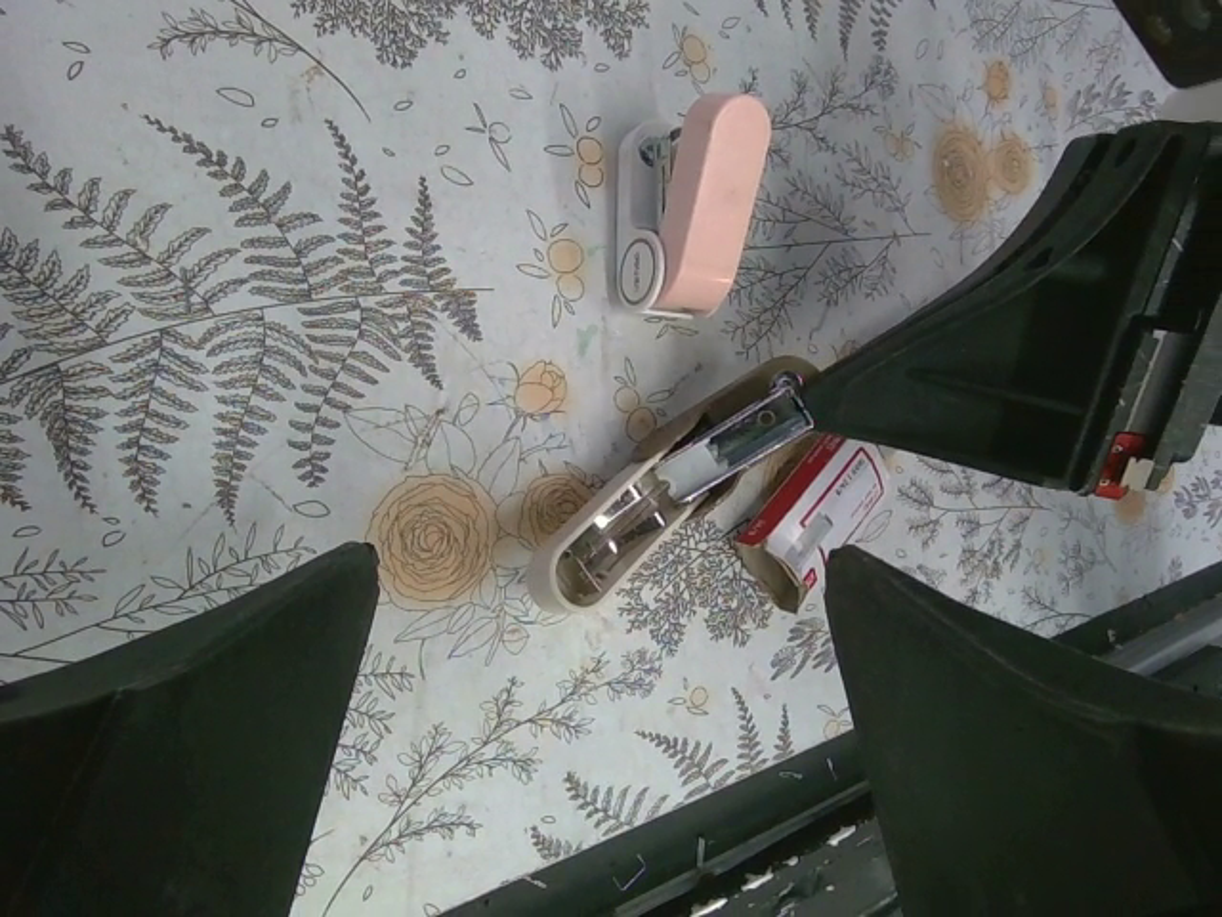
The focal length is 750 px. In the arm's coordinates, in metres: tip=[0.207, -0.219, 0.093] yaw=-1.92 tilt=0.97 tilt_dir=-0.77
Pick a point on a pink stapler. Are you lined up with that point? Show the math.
Pink stapler: pixel (690, 180)
Where the gripper would land, going straight down: (454, 525)
Gap right in the image: about 0.058 m
Gap up in the image: about 0.101 m
Image right, in the arm's axes = (cos(yaw), sin(yaw)) = (cos(-1.92), sin(-1.92)) = (-0.342, -0.940)
Image up, in the arm's axes = (-sin(yaw), cos(yaw)) = (0.940, -0.342)
Move = gap right * image right + gap up * image up = 0.058 * (-0.342, -0.940) + 0.101 * (0.940, -0.342) = (0.075, -0.089) m
Goal = tip + move = (0.207, -0.219) + (0.075, -0.089) = (0.282, -0.308) m
Distance to move = sqrt(0.075^2 + (-0.089)^2) = 0.116 m
Lined up (within 0.02 m)? 0.116 >= 0.02, so no
